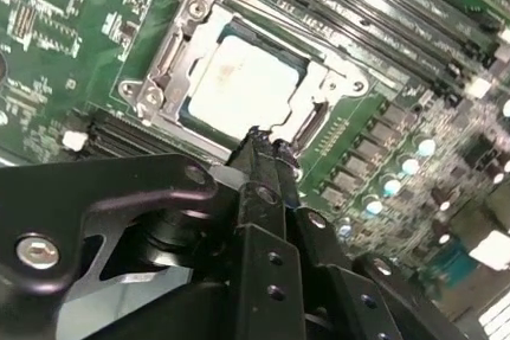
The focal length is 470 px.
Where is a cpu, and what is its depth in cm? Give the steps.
Position in the image: (238, 83)
Endpoints: (205, 72), (287, 113)
Apparent size = √((287 − 205)² + (113 − 72)²) = 92 px
Real size ≈ 4.3 cm
Depth = focal length × real size ÷ apparent size = 470 × 4.3 ÷ 92 = 22.0 cm
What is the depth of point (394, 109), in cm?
22.0
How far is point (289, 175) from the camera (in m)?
0.145
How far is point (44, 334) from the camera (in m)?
0.070
